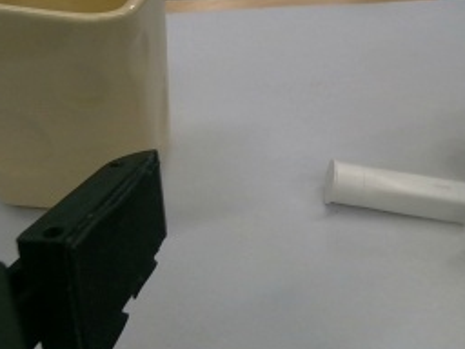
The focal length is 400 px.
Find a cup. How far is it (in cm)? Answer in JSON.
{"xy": [35, 19], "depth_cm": 13.7}
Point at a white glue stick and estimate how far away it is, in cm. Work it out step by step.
Location: (380, 189)
Edges: (398, 211), (404, 174)
Apparent size = √((404 - 398)² + (211 - 174)²) = 37 px
Physical size ≈ 2.3 cm
Depth = focal length · physical size / apparent size = 400 · 2.3 / 37 = 24.9 cm
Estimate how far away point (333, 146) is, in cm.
28.6
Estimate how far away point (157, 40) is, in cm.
19.0
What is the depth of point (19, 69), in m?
0.151
